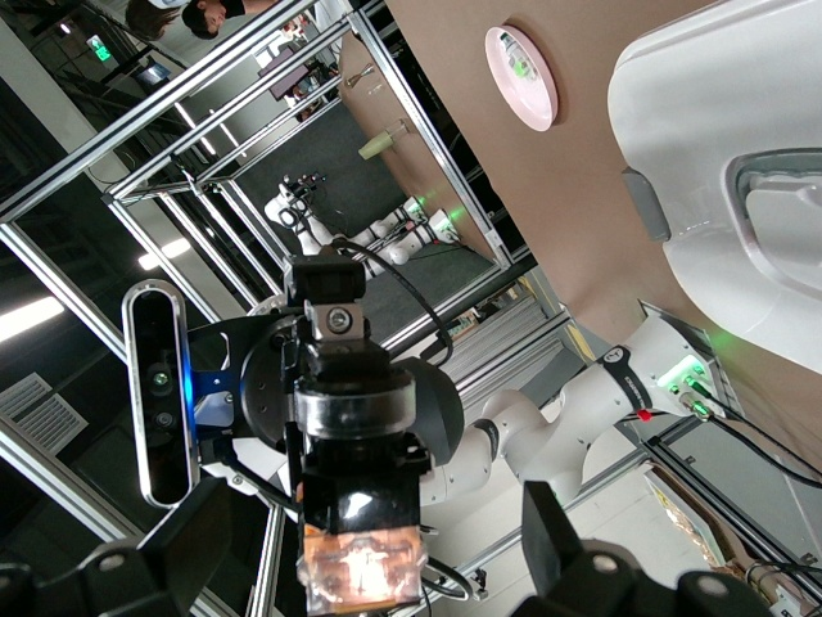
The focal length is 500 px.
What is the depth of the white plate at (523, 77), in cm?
79.2
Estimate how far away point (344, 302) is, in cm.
25.6
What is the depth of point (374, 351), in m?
0.240
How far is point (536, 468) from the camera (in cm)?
82.0
